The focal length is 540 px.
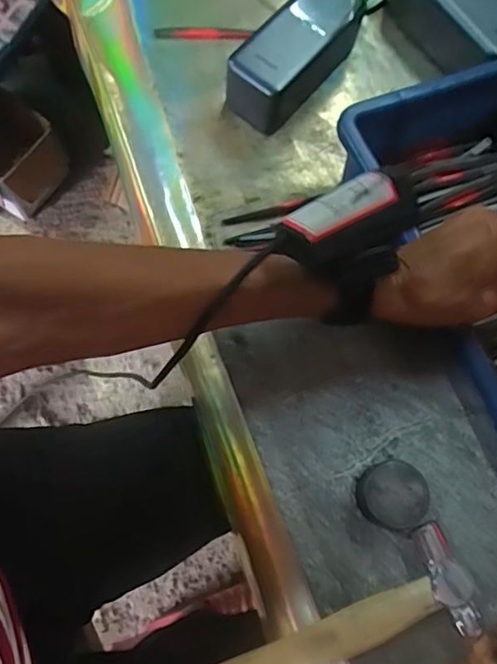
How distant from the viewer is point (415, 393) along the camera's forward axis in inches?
13.71

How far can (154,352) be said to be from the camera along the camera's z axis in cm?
94.6

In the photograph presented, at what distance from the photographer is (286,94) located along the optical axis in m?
0.435

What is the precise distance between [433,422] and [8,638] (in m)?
0.286

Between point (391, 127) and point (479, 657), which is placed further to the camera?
point (391, 127)

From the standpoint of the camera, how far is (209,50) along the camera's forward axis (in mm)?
482

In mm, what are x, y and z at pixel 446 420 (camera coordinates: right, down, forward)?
(126, 56, 343)

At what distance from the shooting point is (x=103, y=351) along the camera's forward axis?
0.278 m

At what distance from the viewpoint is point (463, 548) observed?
322 mm

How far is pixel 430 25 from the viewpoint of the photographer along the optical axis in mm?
484

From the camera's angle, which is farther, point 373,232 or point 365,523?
point 365,523

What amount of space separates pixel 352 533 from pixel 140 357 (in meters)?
0.677

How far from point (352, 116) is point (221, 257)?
177mm

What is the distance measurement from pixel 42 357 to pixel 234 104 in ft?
0.941

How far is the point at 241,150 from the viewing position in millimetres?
458

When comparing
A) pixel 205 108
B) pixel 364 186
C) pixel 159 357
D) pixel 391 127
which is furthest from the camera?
pixel 159 357

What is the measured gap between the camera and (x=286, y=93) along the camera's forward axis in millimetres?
432

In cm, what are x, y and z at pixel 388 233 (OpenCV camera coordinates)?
(7.1, -4.9, 27.3)

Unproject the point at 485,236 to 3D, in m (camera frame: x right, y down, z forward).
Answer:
(0.129, -0.052, 0.295)

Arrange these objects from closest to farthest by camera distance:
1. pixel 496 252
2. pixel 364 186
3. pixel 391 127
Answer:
pixel 364 186 < pixel 496 252 < pixel 391 127

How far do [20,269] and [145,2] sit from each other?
0.379 m

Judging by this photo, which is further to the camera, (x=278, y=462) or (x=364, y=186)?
(x=278, y=462)

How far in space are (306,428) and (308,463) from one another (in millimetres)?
22
